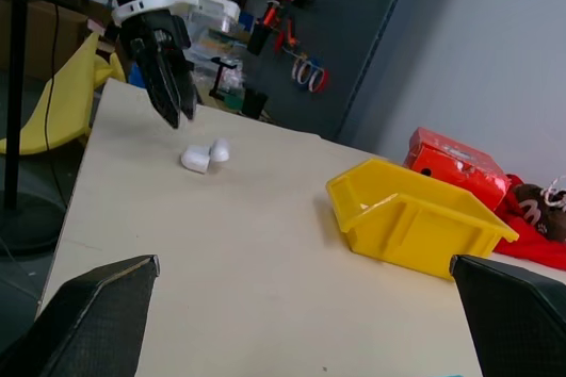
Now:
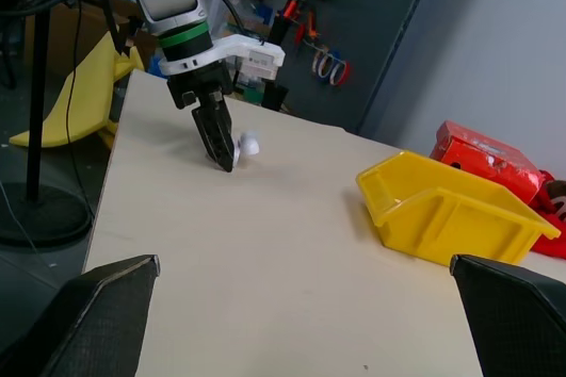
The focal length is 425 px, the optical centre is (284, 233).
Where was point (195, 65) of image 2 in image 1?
moved
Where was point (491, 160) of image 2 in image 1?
[460, 165]
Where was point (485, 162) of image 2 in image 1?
[454, 167]
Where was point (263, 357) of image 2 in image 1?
[223, 361]
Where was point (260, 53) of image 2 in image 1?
moved
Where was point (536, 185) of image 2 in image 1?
[503, 190]
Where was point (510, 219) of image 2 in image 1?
[470, 224]
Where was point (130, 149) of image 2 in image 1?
[101, 159]
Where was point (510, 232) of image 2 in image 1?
[471, 236]
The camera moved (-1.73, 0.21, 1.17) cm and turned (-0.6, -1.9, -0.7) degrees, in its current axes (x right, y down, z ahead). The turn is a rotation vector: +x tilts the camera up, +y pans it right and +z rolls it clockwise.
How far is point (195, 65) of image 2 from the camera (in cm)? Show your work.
Same point in image 1: it moved, so can't triangulate
Depth by eye ~ 40.7 cm
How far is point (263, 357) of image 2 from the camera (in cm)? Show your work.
Same point in image 1: (223, 361)
Lens distortion: small
Corrected for the turn = (223, 361) rotated by (0.6, 1.9, 0.7) degrees = (236, 355)
Shift in x = 236 - 263 = -27 px
Pixels from centre = 236 - 284 = -48 px
Depth = (focal length * move right - pixels from centre * move ahead) / shift = (425 * (-1.73) - (-48) * 1.17) / (-27) = (-735.25 - (-56.16)) / (-27) = -679.09 / (-27) = 25.2 cm
